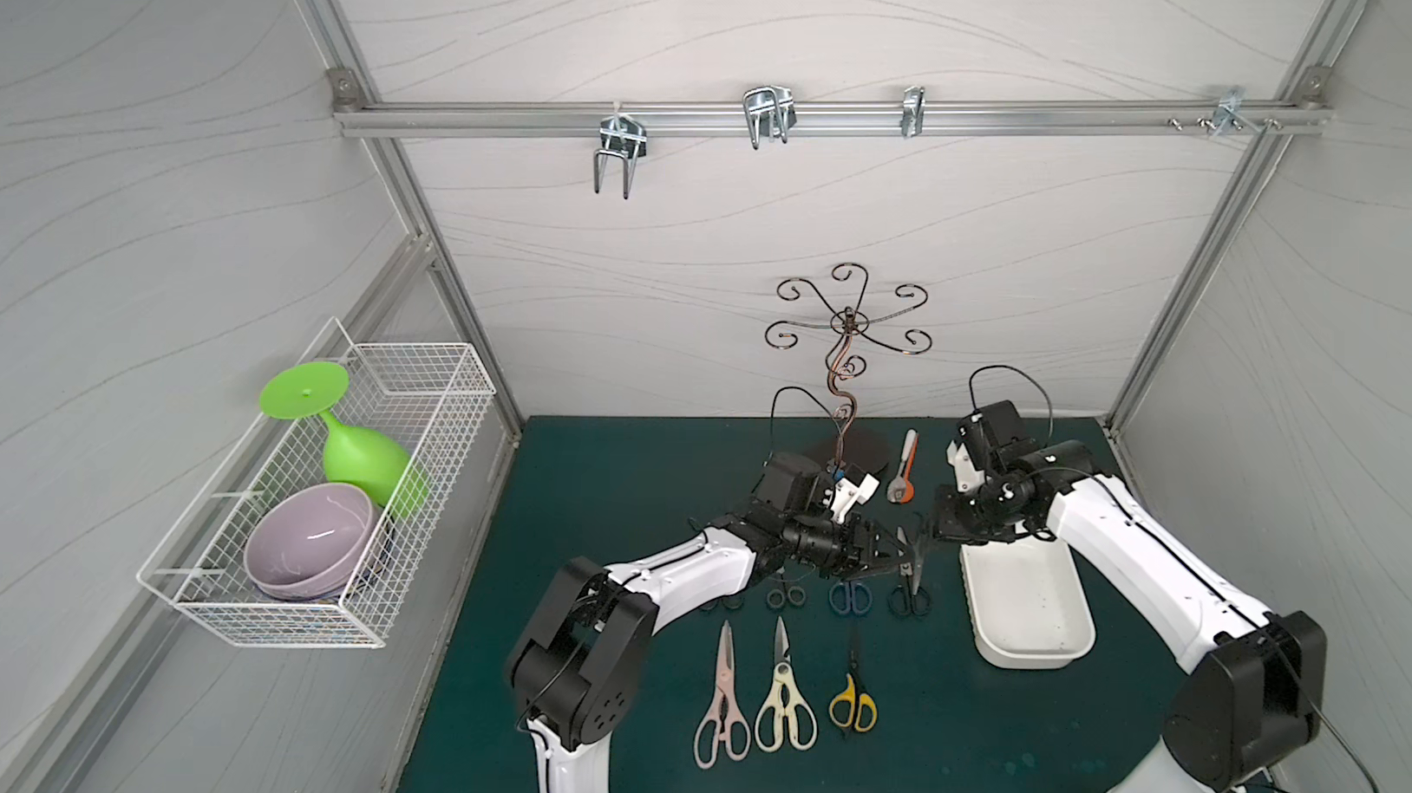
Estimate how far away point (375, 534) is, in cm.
59.1
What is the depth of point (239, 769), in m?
0.637
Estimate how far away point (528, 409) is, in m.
1.247
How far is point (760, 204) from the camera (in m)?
0.939
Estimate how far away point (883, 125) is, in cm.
82.1
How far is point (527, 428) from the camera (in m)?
1.256
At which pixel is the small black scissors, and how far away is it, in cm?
(797, 595), 99.0 cm
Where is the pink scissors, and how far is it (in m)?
(728, 725), 0.863 m
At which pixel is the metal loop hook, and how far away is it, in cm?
(770, 113), 78.2 cm
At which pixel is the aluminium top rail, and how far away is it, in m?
(349, 116), 0.779 m
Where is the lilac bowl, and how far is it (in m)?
(310, 545), 0.636 m
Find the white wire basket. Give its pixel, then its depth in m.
(322, 521), 0.629 m
